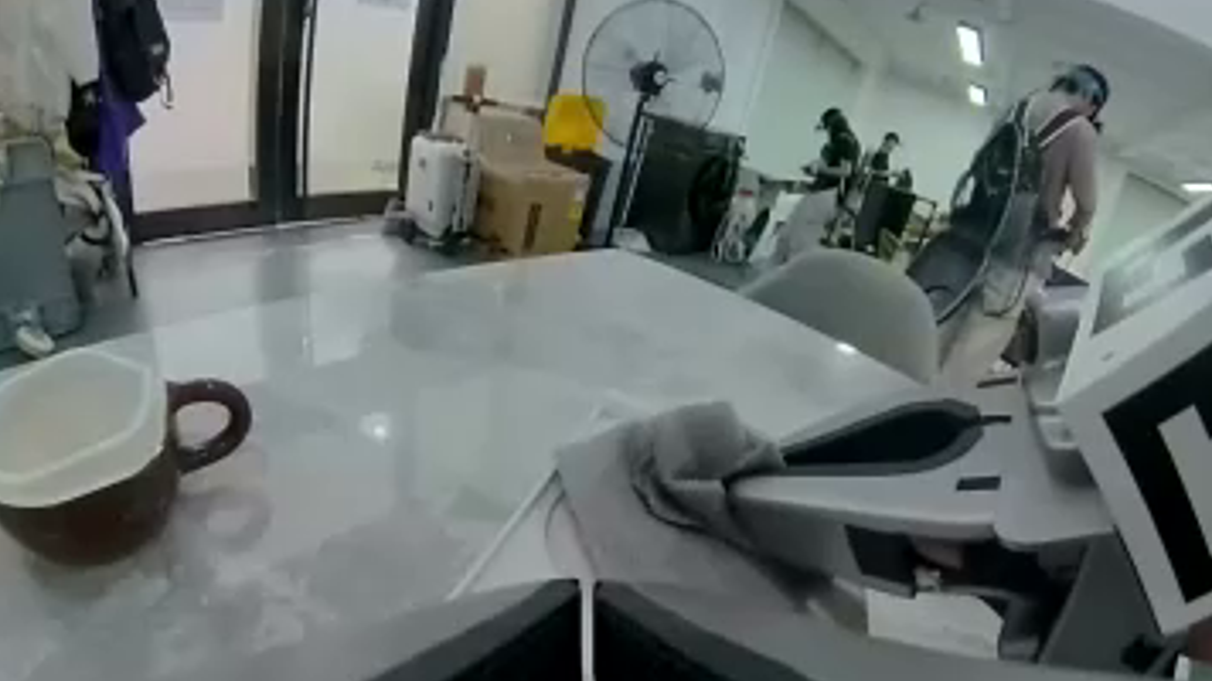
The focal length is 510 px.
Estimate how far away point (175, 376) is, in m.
0.296
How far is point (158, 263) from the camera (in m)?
1.805
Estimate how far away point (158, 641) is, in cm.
15.8
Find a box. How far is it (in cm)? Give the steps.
Location: (525, 209)
Opposite edges: (478, 209), (583, 209)
Span in pixels = 583 - 478 = 105 px
True span ≈ 54.6 cm
Distance from the camera = focal length × true span / span in pixels = 510 × 54.6 / 105 = 265.2 cm
